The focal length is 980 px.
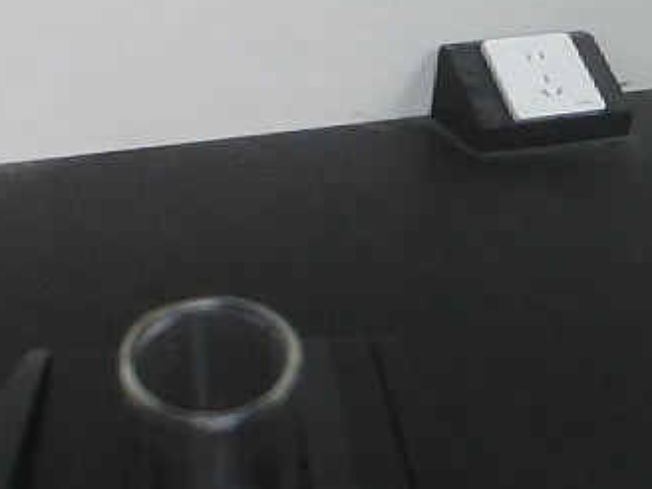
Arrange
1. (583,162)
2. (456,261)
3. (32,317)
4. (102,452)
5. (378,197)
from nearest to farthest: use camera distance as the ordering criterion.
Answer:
(102,452), (32,317), (456,261), (378,197), (583,162)

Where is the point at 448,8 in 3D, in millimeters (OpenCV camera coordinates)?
(108, -208, 868)

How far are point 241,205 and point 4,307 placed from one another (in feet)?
0.673

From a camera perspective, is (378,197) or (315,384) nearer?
(315,384)

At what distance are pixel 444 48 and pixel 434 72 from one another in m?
0.025

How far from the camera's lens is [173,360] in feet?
0.325

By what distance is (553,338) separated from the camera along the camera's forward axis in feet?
2.049

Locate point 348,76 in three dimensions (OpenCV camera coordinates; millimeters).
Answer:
(21, -149, 865)

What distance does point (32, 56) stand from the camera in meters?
0.747

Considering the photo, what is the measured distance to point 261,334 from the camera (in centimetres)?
9.9

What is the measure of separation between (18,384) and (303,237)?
607mm

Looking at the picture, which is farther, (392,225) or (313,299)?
(392,225)

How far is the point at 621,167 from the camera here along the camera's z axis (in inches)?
33.05

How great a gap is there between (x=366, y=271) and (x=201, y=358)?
0.578m

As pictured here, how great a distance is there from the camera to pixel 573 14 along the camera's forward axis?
0.920 meters

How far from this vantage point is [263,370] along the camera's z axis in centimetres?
9.9

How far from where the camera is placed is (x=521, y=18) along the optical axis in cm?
90.1

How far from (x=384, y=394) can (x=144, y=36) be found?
27.99 inches

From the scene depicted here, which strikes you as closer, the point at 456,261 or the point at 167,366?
the point at 167,366

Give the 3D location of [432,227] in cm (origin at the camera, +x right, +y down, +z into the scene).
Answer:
(7.8, -1.3, 73.5)

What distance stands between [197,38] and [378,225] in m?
0.220

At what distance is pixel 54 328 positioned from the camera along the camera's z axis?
0.596 meters

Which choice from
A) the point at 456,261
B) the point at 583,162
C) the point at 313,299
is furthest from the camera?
the point at 583,162
